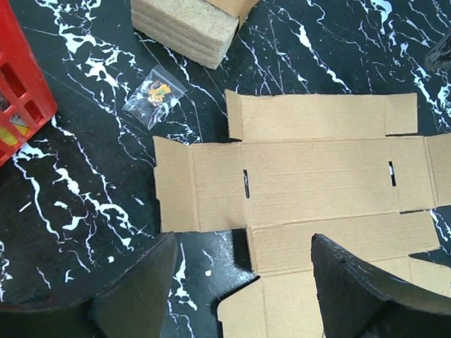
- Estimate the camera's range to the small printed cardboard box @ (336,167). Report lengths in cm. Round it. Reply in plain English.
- The small printed cardboard box @ (336,167) sits about 36 centimeters away.
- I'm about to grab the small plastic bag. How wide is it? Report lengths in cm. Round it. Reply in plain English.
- Something like 4 centimeters.
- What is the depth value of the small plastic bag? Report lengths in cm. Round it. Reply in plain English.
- 32 centimeters, roughly.
